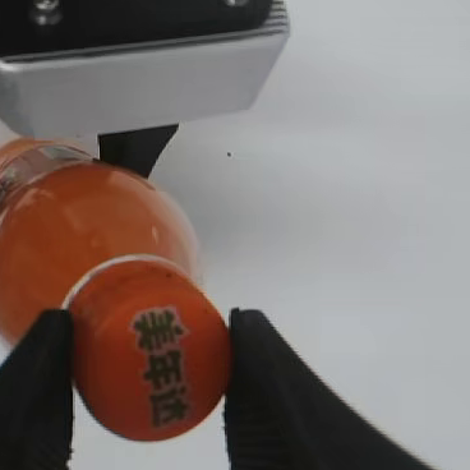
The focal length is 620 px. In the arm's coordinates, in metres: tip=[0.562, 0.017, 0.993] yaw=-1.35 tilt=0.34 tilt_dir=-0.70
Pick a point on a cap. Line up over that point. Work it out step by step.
Cap: at (152, 365)
Going straight down, the gripper lands at: (152, 360)
Error right in the image: about -0.004 m
Error up in the image: about 0.005 m
Image right, in the arm's axes = (cos(yaw), sin(yaw)) = (cos(-1.35), sin(-1.35)) = (0.219, -0.976)
Image up, in the arm's axes = (-sin(yaw), cos(yaw)) = (0.976, 0.219)
Move = error right * image right + error up * image up = -0.004 * (0.219, -0.976) + 0.005 * (0.976, 0.219) = (0.004, 0.005) m
Target = tip + move = (0.562, 0.017) + (0.004, 0.005) = (0.566, 0.022) m
Distance to move = sqrt(0.004^2 + 0.005^2) = 0.006 m
Lined up already (within 0.02 m)? 0.006 < 0.02, so yes
